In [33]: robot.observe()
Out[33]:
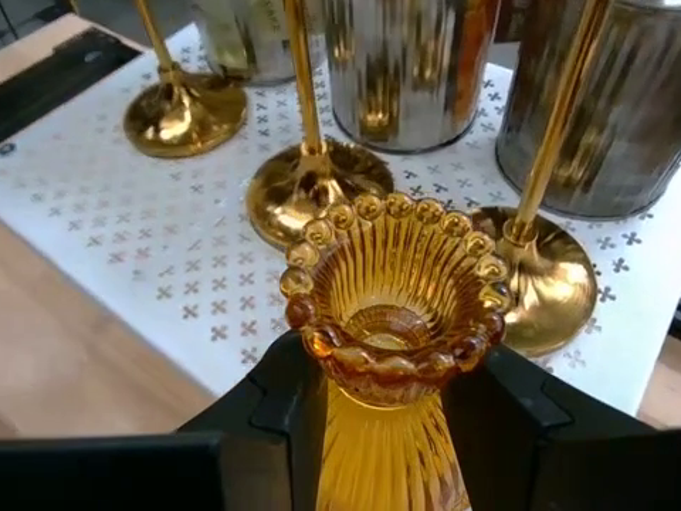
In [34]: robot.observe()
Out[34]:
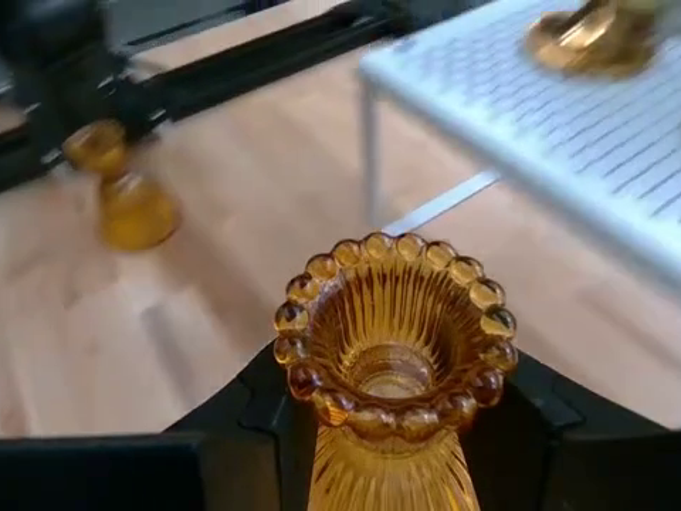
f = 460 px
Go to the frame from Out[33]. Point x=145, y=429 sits 31 cm from the camera.
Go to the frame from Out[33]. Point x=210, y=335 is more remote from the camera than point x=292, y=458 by 11 cm.
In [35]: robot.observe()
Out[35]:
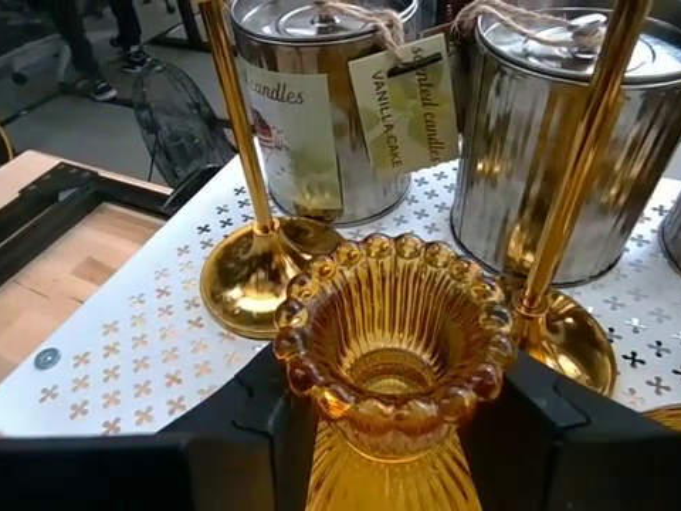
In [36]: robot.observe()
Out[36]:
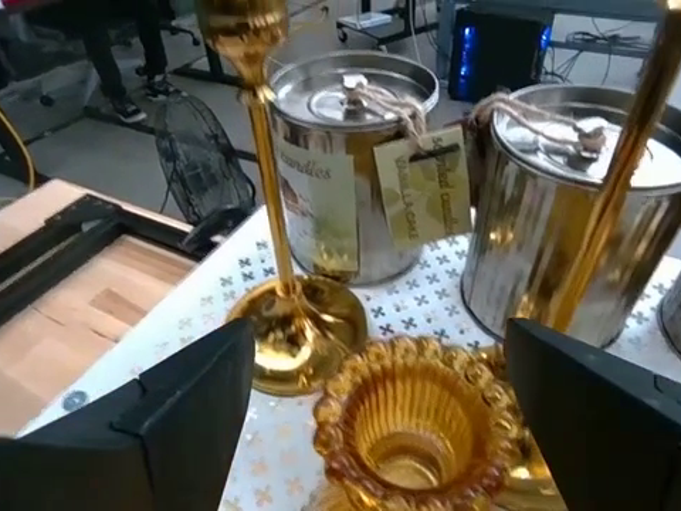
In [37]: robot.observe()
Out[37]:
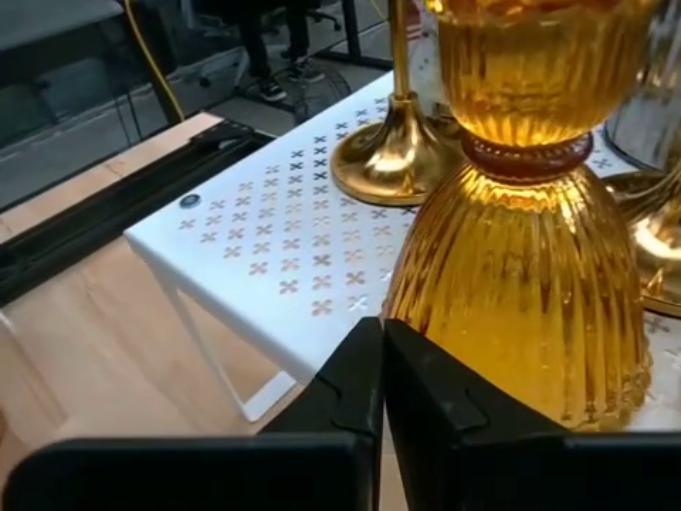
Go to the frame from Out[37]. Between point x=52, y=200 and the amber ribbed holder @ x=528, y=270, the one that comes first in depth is the amber ribbed holder @ x=528, y=270.
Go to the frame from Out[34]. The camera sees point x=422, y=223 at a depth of 38 cm.
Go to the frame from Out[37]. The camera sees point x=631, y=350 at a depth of 10 cm.
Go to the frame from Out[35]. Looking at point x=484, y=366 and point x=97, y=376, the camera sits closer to point x=484, y=366.
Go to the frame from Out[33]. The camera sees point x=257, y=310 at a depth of 18 cm.
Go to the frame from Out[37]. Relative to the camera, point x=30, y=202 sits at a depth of 57 cm.
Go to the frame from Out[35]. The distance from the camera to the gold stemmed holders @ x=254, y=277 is 18 cm.
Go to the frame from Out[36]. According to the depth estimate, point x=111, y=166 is 226 cm from the camera.
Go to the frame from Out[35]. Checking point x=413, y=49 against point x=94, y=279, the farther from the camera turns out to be point x=94, y=279.
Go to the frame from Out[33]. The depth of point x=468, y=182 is 21 cm.
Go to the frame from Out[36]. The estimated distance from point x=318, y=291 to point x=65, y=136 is 285 cm.
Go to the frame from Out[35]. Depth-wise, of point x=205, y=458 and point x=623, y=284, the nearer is point x=205, y=458.
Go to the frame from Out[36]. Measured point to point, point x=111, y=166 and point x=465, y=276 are 240 cm apart.
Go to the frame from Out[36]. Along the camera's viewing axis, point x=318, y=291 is 22 cm out.
